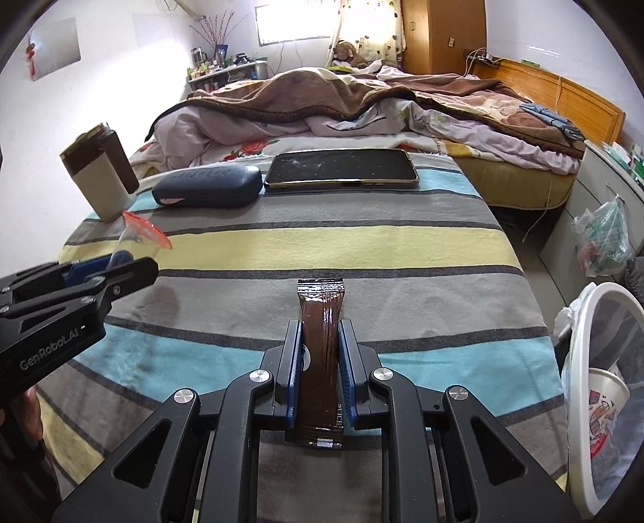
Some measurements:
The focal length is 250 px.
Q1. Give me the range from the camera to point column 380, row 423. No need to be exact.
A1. 66 mm.

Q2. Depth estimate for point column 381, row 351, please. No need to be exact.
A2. 124 mm.

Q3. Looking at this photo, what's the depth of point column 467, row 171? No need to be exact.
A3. 574 mm.

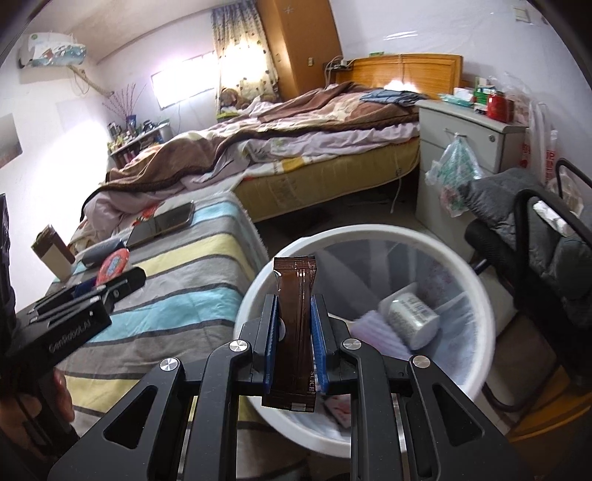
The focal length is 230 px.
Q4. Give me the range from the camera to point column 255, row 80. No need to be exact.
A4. 2193 mm.

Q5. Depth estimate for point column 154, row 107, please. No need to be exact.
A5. 2045 mm.

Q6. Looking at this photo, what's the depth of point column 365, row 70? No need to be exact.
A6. 1312 mm.

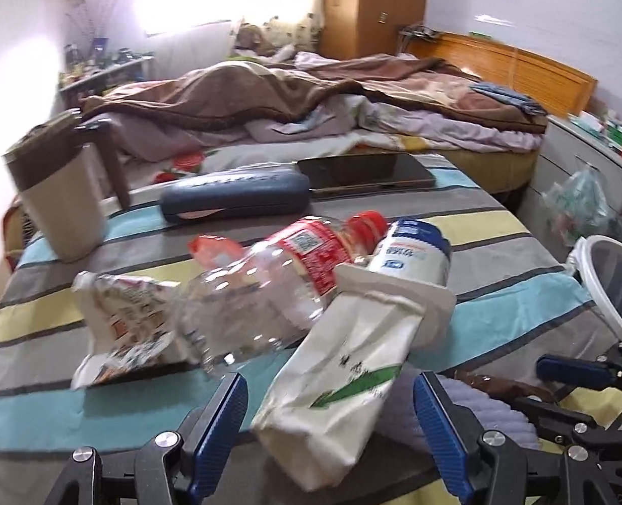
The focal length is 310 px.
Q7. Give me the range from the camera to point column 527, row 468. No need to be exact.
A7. 52 mm.

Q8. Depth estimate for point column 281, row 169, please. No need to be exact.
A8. 355 mm.

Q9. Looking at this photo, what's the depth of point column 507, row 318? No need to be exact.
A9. 194 mm.

